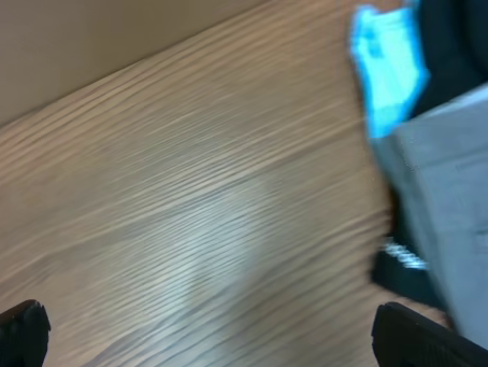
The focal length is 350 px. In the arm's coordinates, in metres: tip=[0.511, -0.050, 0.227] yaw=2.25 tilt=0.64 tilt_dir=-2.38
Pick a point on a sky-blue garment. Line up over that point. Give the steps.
Sky-blue garment: at (389, 65)
Spot straight below the gripper: (226, 283)
Error right in the picture ≈ 0.157 m
Error up in the picture ≈ 0.205 m
Picture right, in the arm's axes = (cos(yaw), sin(yaw)) = (cos(2.25), sin(2.25)) = (-0.628, 0.778)
Picture up, in the arm's axes = (-sin(yaw), cos(yaw)) = (-0.778, -0.628)
Move = error right × picture right + error up × picture up = 0.157 × (-0.628, 0.778) + 0.205 × (-0.778, -0.628) = (-0.258, -0.007) m
Target = tip + move = (0.511, -0.050) + (-0.258, -0.007) = (0.253, -0.057) m
Length of the move = √((-0.258)² + (-0.007)²) = 0.258 m
Lined up before moving (within 0.02 m)? 0.258 ≥ 0.02, so no
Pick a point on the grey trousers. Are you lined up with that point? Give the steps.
Grey trousers: at (482, 184)
Spot straight below the gripper: (226, 283)
Error right in the picture ≈ 0.204 m
Error up in the picture ≈ 0.079 m
Picture right, in the arm's axes = (cos(yaw), sin(yaw)) = (cos(2.25), sin(2.25)) = (-0.628, 0.778)
Picture up, in the arm's axes = (-sin(yaw), cos(yaw)) = (-0.778, -0.628)
Move = error right × picture right + error up × picture up = 0.204 × (-0.628, 0.778) + 0.079 × (-0.778, -0.628) = (-0.190, 0.109) m
Target = tip + move = (0.511, -0.050) + (-0.190, 0.109) = (0.321, 0.059) m
Length of the move = √((-0.190)² + 0.109²) = 0.219 m
Lined up (within 0.02 m)? 0.219 ≥ 0.02, so no
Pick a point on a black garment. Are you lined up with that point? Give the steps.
Black garment: at (471, 31)
Spot straight below the gripper: (226, 283)
Error right in the picture ≈ 0.231 m
Error up in the picture ≈ 0.231 m
Picture right, in the arm's axes = (cos(yaw), sin(yaw)) = (cos(2.25), sin(2.25)) = (-0.628, 0.778)
Picture up, in the arm's axes = (-sin(yaw), cos(yaw)) = (-0.778, -0.628)
Move = error right × picture right + error up × picture up = 0.231 × (-0.628, 0.778) + 0.231 × (-0.778, -0.628) = (-0.325, 0.035) m
Target = tip + move = (0.511, -0.050) + (-0.325, 0.035) = (0.186, -0.015) m
Length of the move = √((-0.325)² + 0.035²) = 0.327 m
Lined up (within 0.02 m)? 0.327 ≥ 0.02, so no
